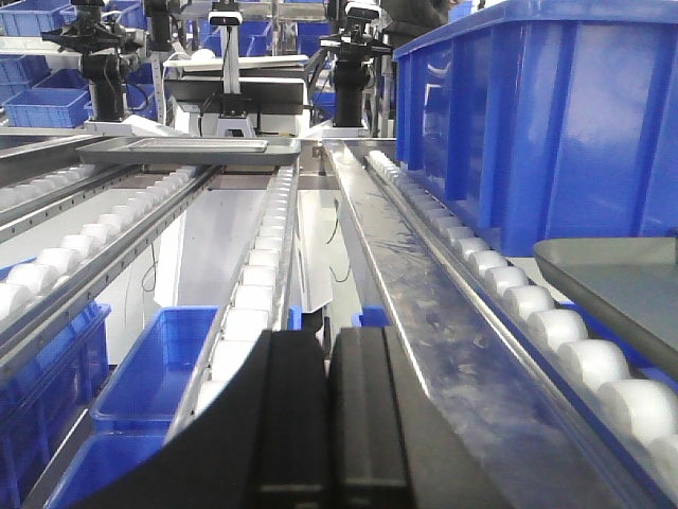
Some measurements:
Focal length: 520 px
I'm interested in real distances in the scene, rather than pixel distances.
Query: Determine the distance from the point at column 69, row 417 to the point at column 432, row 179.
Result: 76.4 cm
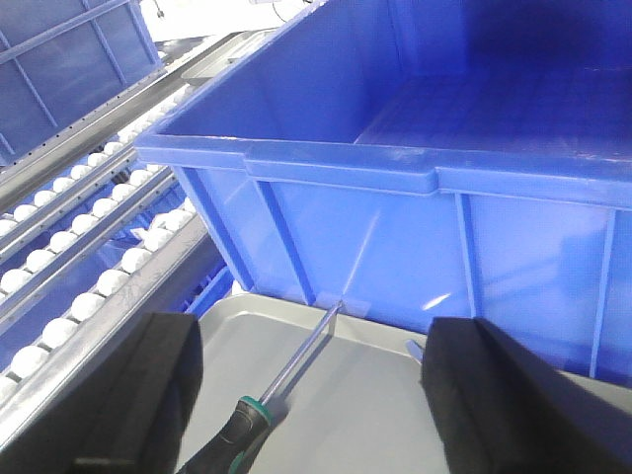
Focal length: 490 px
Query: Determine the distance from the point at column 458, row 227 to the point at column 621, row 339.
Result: 10.6 cm
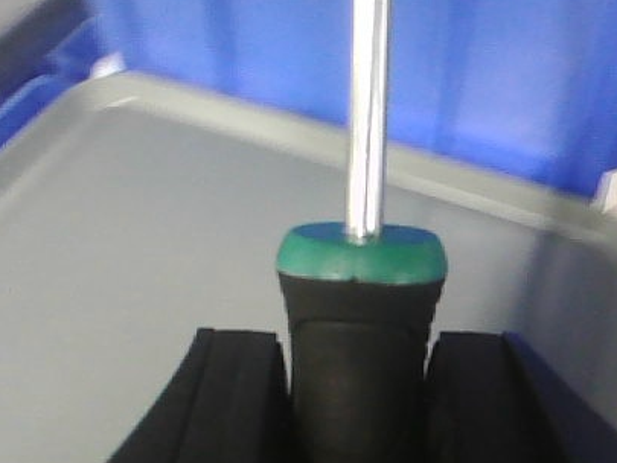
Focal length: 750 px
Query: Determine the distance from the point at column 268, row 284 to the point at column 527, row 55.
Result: 17.1 cm
